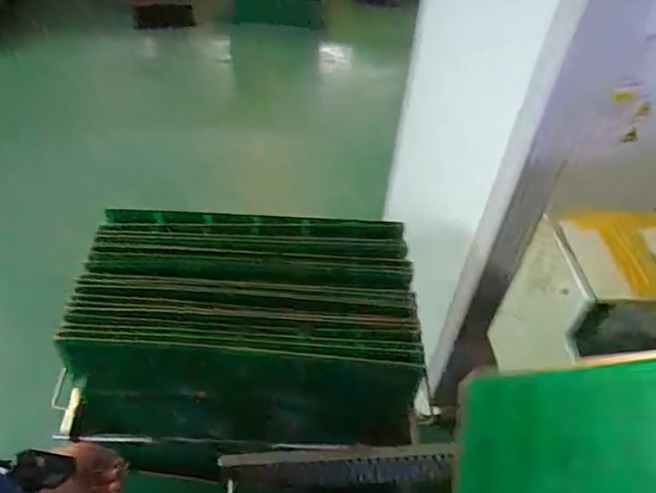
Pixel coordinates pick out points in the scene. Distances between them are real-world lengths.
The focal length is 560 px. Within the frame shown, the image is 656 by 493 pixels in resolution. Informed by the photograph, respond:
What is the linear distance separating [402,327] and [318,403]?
0.235 meters

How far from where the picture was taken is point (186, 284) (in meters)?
0.932

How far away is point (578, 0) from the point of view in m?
0.824

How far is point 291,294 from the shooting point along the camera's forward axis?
928 mm

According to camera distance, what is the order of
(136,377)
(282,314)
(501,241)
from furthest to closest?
(501,241), (136,377), (282,314)

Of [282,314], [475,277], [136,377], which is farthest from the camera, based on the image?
[475,277]

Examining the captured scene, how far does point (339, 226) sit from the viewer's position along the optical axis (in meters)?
1.039

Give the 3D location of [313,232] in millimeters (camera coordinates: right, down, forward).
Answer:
(-27, -26, 1024)

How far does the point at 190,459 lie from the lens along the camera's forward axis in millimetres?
977

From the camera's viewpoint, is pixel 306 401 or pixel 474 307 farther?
pixel 474 307

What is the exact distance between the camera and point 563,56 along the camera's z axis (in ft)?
2.991

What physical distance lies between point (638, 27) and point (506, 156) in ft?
0.986

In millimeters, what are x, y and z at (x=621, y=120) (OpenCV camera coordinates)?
(504, -217, 959)

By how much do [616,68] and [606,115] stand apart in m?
0.084

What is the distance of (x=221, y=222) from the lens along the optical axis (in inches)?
40.30

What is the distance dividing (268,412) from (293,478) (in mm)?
118

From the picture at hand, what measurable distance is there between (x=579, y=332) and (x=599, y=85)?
0.486m

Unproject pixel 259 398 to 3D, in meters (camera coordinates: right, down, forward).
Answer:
(-0.122, 0.270, 0.994)

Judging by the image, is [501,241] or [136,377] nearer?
[136,377]

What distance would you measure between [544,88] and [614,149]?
0.177 metres

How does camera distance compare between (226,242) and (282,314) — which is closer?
(282,314)

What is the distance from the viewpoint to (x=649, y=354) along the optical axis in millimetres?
433

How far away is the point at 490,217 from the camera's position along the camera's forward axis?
45.20 inches
